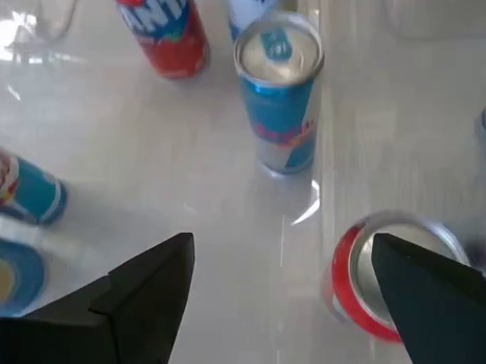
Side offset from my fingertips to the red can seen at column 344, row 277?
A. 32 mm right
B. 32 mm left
A
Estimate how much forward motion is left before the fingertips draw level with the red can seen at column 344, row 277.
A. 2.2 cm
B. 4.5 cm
B
